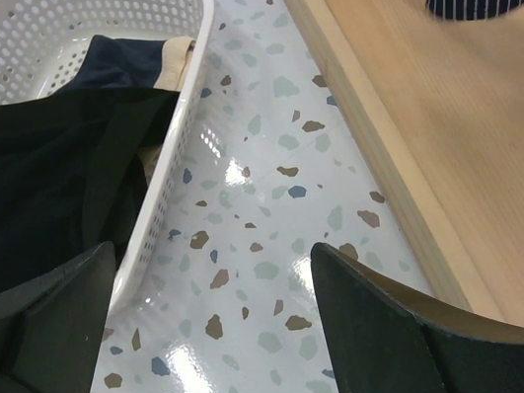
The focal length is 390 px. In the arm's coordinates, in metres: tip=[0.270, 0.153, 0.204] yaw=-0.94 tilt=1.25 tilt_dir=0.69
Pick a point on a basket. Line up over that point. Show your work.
Basket: pixel (25, 46)
Going straight down, the gripper lands at: (256, 308)
Gap right in the image ≈ -0.235 m
Gap up in the image ≈ 0.275 m
Image right, in the arm's axes = (cos(yaw), sin(yaw)) = (cos(-0.94), sin(-0.94)) = (0.590, -0.808)
Image up, in the arm's axes = (-sin(yaw), cos(yaw)) = (0.808, 0.590)
Move = gap right × image right + gap up × image up = -0.235 × (0.590, -0.808) + 0.275 × (0.808, 0.590) = (0.084, 0.352) m
Goal = tip + move = (0.270, 0.153) + (0.084, 0.352) = (0.354, 0.505) m
Distance to move = √(0.084² + 0.352²) = 0.362 m
Already lined up (within 0.02 m)? 0.362 ≥ 0.02, so no
